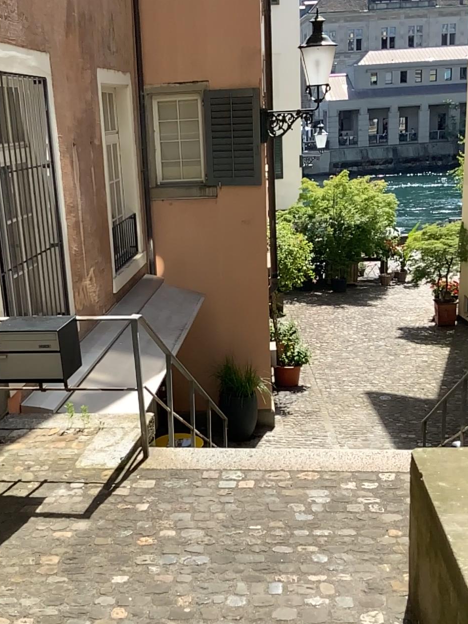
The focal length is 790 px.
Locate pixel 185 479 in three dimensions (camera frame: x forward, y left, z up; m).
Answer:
(4.44, 0.27, -0.94)

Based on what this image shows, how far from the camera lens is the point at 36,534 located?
3.90 metres

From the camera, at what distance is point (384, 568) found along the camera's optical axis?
351 centimetres

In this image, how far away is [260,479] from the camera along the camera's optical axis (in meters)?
4.43

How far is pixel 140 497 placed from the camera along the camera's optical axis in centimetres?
424

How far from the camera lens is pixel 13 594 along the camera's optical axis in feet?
11.2

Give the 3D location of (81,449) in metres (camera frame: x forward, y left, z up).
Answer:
(4.86, 0.95, -0.85)

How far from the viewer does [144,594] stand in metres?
3.38

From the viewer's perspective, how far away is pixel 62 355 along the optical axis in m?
4.47

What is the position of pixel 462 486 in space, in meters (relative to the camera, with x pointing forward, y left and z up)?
(2.55, -0.73, -0.56)

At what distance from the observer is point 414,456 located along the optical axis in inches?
119

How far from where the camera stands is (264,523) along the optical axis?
12.9 ft
